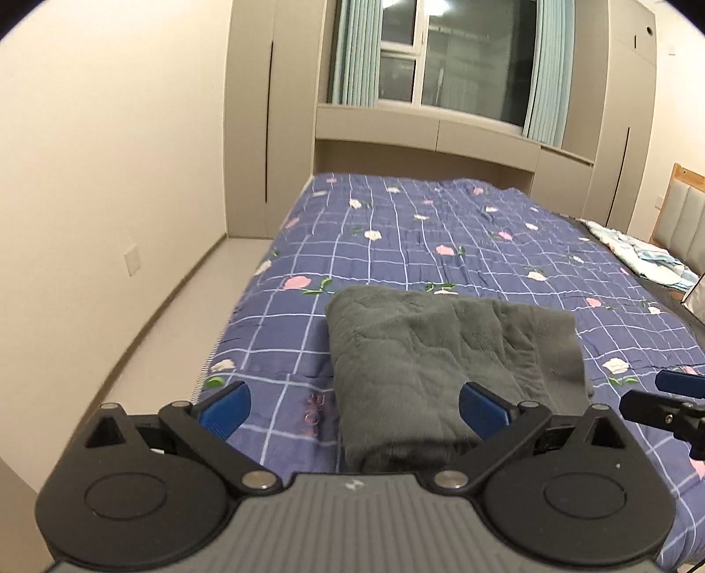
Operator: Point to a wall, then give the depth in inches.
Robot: (110, 176), 31in
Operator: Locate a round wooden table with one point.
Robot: The camera can't see the round wooden table from here.
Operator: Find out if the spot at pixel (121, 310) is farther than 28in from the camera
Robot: yes
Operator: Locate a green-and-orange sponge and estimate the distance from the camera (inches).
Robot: The camera can't see the green-and-orange sponge from here.
